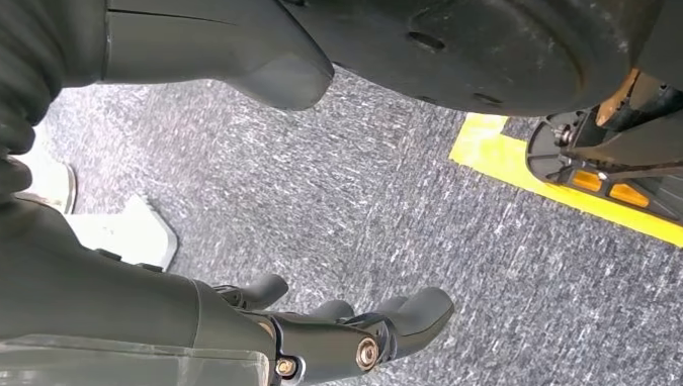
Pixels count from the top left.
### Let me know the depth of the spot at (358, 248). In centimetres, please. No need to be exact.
Roughly 96 cm.

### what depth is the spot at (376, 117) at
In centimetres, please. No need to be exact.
Roughly 99 cm.

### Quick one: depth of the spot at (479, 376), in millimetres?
Roughly 753 mm.

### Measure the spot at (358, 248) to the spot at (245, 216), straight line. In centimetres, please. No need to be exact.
Roughly 40 cm.

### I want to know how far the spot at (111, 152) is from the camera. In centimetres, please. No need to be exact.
Roughly 179 cm.

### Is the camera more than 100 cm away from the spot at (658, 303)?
Nope.

